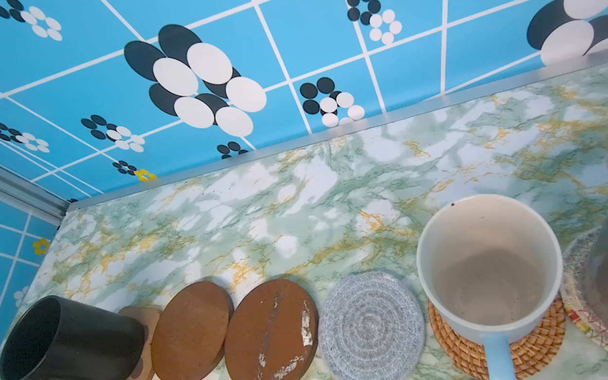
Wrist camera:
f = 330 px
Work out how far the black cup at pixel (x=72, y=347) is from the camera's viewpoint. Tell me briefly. The camera is 36.0 centimeters from the black cup at pixel (x=72, y=347).
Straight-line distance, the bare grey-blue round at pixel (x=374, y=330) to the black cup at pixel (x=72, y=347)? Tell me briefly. About 30.5 centimeters.
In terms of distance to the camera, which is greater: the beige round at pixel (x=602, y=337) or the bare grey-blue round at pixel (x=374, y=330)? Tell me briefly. The bare grey-blue round is more distant.
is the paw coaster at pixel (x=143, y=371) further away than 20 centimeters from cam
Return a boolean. true
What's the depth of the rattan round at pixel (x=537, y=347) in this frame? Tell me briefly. The depth is 22.4 centimeters.
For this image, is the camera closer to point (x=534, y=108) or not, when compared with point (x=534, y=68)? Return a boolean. true
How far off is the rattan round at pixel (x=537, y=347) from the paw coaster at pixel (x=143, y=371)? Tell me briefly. That's roughly 41.7 centimeters.
